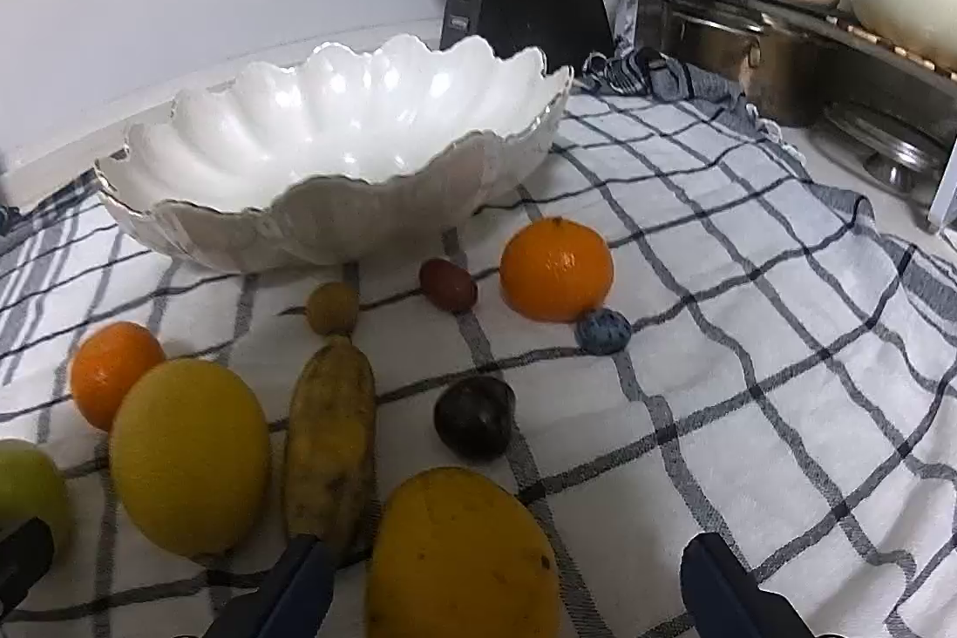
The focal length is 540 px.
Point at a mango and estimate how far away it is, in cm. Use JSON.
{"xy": [461, 596], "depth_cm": 11.7}
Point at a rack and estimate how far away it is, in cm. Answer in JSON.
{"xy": [830, 22], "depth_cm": 32.5}
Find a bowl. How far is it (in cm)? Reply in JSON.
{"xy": [341, 142], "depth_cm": 35.5}
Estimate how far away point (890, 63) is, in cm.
27.4
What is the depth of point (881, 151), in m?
0.328
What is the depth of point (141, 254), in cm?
27.7
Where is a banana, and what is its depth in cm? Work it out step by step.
Location: (332, 444)
Endpoints: (285, 444), (373, 446)
Span in pixels = √((373 − 285)² + (446 − 444)²) = 88 px
Actual span ≈ 2.7 cm
Distance from the camera = focal length × actual span / span in pixels = 540 × 2.7 / 88 = 16.6 cm
